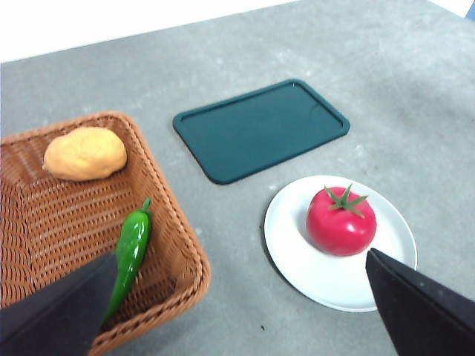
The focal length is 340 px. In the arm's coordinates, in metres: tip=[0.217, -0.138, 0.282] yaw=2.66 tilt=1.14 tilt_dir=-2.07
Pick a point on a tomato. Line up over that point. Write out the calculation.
Tomato: pixel (340, 215)
Where the gripper would land: below the picture
Offset right in the picture ≈ 0.116 m
Offset up in the picture ≈ 0.173 m
Picture right, in the arm's axes = (cos(yaw), sin(yaw)) = (cos(2.66), sin(2.66)) = (-0.886, 0.463)
Picture up, in the arm's axes = (-sin(yaw), cos(yaw)) = (-0.463, -0.886)
Move = offset right × picture right + offset up × picture up = 0.116 × (-0.886, 0.463) + 0.173 × (-0.463, -0.886) = (-0.183, -0.100) m
Goal = tip + move = (0.217, -0.138) + (-0.183, -0.100) = (0.034, -0.238) m
Distance to move = √((-0.183)² + (-0.100)²) = 0.209 m
Lined up before moving (within 0.02 m)? 0.209 ≥ 0.02, so no
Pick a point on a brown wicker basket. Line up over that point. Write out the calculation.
Brown wicker basket: pixel (58, 222)
Where the gripper would land: below the picture
Offset right in the picture ≈ -0.214 m
Offset up in the picture ≈ 0.184 m
Picture right, in the arm's axes = (cos(yaw), sin(yaw)) = (cos(2.66), sin(2.66)) = (-0.886, 0.463)
Picture up, in the arm's axes = (-sin(yaw), cos(yaw)) = (-0.463, -0.886)
Move = offset right × picture right + offset up × picture up = -0.214 × (-0.886, 0.463) + 0.184 × (-0.463, -0.886) = (0.104, -0.262) m
Goal = tip + move = (0.217, -0.138) + (0.104, -0.262) = (0.321, -0.400) m
Distance to move = √(0.104² + (-0.262)²) = 0.282 m
Lined up before moving (within 0.02 m)? 0.282 ≥ 0.02, so no
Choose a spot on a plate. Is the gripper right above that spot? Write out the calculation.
Plate: pixel (334, 281)
Where the gripper would land: below the picture
Offset right in the picture ≈ 0.116 m
Offset up in the picture ≈ 0.127 m
Picture right, in the arm's axes = (cos(yaw), sin(yaw)) = (cos(2.66), sin(2.66)) = (-0.886, 0.463)
Picture up, in the arm's axes = (-sin(yaw), cos(yaw)) = (-0.463, -0.886)
Move = offset right × picture right + offset up × picture up = 0.116 × (-0.886, 0.463) + 0.127 × (-0.463, -0.886) = (-0.162, -0.059) m
Goal = tip + move = (0.217, -0.138) + (-0.162, -0.059) = (0.055, -0.197) m
Distance to move = √((-0.162)² + (-0.059)²) = 0.172 m
Lined up (within 0.02 m)? 0.172 ≥ 0.02, so no
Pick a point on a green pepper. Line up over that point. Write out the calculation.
Green pepper: pixel (130, 246)
Where the gripper would land: below the picture
Offset right in the picture ≈ -0.113 m
Offset up in the picture ≈ 0.138 m
Picture right, in the arm's axes = (cos(yaw), sin(yaw)) = (cos(2.66), sin(2.66)) = (-0.886, 0.463)
Picture up, in the arm's axes = (-sin(yaw), cos(yaw)) = (-0.463, -0.886)
Move = offset right × picture right + offset up × picture up = -0.113 × (-0.886, 0.463) + 0.138 × (-0.463, -0.886) = (0.036, -0.175) m
Goal = tip + move = (0.217, -0.138) + (0.036, -0.175) = (0.253, -0.313) m
Distance to move = √(0.036² + (-0.175)²) = 0.179 m
Lined up before moving (within 0.02 m)? 0.179 ≥ 0.02, so no
